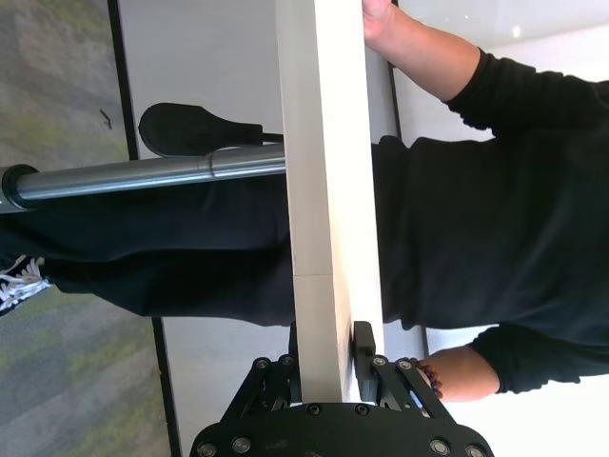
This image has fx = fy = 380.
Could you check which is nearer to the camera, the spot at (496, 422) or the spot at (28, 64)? The spot at (28, 64)
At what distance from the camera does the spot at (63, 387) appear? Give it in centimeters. 103 cm
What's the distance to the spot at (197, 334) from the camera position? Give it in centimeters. 144 cm
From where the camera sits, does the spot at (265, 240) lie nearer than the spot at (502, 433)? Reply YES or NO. YES
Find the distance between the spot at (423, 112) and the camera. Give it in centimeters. 120 cm
